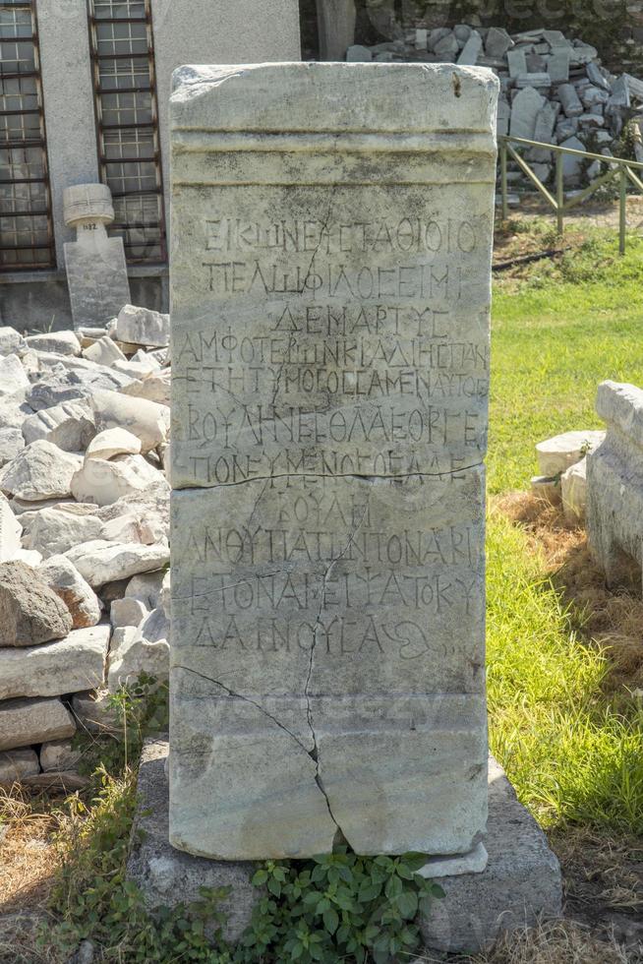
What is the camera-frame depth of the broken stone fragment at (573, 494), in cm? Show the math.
Edges: (573, 464), (573, 523)
True span parallel to the image plane ≈ 29.8 cm
Span in the image = 523 - 464 = 59 px
Focal length ≈ 1090 px
Depth = focal length × true span / span in the image = 1090 × 29.8 / 59 = 550.5 cm
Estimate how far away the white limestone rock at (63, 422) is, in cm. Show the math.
Edges: (21, 426), (95, 426)
True span parallel to the image plane ≈ 39.6 cm
Span in the image = 95 - 21 = 74 px
Depth = focal length × true span / span in the image = 1090 × 39.6 / 74 = 583.3 cm
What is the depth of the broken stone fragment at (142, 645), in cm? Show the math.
Edges: (156, 608), (156, 684)
True span parallel to the image plane ≈ 26.1 cm
Span in the image = 684 - 608 = 76 px
Depth = focal length × true span / span in the image = 1090 × 26.1 / 76 = 374.3 cm
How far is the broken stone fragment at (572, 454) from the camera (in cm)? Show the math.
Edges: (537, 464), (605, 434)
True span parallel to the image plane ≈ 40.2 cm
Span in the image = √((605 - 537)² + (464 - 434)²) = 74 px
Depth = focal length × true span / span in the image = 1090 × 40.2 / 74 = 592.1 cm
